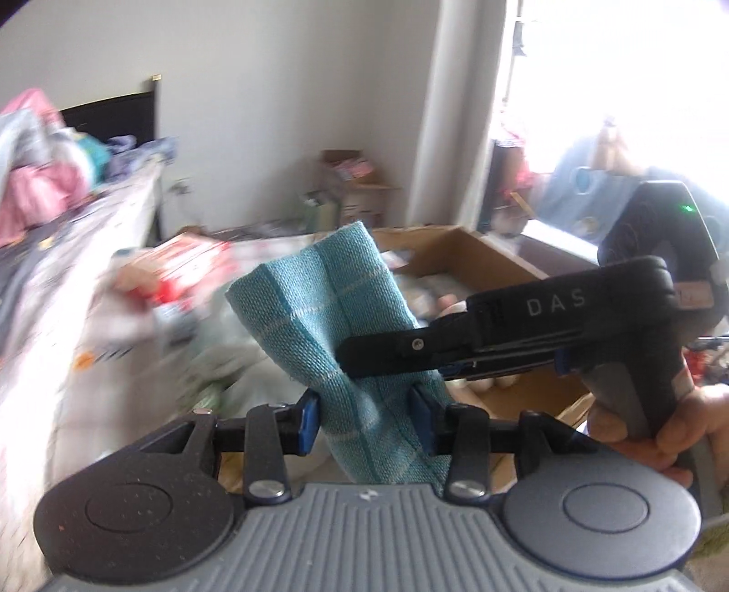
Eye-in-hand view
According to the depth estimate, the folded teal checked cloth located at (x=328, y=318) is 12 cm from the camera.
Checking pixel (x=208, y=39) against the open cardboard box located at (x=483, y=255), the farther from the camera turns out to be pixel (x=208, y=39).
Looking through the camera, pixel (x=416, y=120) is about 158 cm away.
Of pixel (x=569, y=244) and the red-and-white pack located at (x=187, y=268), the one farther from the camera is pixel (x=569, y=244).
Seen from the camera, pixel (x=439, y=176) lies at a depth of 176 cm.
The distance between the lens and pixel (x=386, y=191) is 189 cm.
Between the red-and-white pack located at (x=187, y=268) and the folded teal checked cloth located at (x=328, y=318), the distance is 48 cm.
